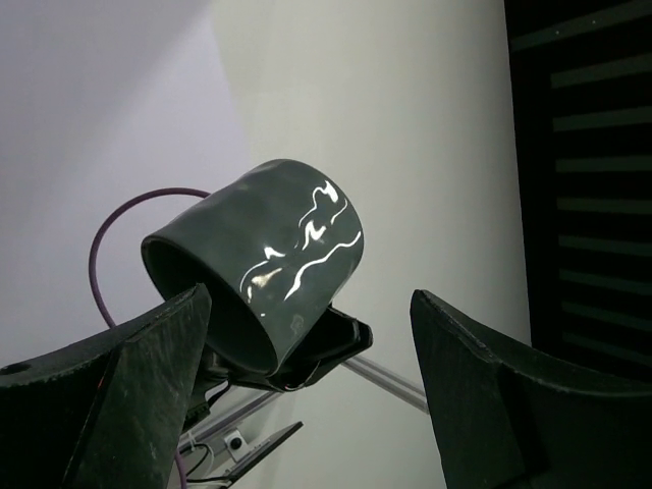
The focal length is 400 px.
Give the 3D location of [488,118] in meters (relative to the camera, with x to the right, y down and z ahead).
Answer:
(0.668, -0.523, 1.614)

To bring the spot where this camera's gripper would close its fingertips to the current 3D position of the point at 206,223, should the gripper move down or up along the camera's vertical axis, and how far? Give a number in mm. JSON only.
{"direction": "up", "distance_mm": 28}

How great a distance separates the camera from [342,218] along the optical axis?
0.20m

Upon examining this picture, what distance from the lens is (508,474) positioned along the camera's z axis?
0.243ft

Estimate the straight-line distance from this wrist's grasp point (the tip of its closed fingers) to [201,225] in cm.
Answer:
5.8

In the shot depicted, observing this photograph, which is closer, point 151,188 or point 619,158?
point 151,188

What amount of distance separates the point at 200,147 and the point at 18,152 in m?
0.30

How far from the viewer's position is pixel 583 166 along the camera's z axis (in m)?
1.80

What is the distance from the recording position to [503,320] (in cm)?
195.6

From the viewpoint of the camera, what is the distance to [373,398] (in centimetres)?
135.4

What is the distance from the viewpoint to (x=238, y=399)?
0.89 meters

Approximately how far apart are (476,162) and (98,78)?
53.12 inches

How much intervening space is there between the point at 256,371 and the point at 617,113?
197.3cm

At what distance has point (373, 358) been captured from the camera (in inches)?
51.37

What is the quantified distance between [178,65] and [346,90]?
0.47m

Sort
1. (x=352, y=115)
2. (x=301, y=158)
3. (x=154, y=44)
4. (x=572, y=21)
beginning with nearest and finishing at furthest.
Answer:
(x=154, y=44) < (x=301, y=158) < (x=352, y=115) < (x=572, y=21)

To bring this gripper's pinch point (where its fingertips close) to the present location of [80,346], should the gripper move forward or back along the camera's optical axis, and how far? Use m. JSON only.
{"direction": "back", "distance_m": 0.060}

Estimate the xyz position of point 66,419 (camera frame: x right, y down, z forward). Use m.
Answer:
(-0.045, 0.030, 0.068)

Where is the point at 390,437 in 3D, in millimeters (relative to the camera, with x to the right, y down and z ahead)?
(243, 699, 1455)

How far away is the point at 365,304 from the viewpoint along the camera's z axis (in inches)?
48.71

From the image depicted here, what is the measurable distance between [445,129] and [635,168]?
2.953 feet

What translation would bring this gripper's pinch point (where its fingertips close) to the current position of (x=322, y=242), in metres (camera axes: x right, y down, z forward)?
(0.005, -0.020, 0.039)

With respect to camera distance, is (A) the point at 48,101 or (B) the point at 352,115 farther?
(B) the point at 352,115

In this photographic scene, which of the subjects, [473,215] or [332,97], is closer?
[332,97]

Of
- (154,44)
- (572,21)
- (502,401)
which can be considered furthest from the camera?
(572,21)

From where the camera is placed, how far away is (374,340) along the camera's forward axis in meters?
1.29

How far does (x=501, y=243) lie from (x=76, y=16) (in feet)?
5.71
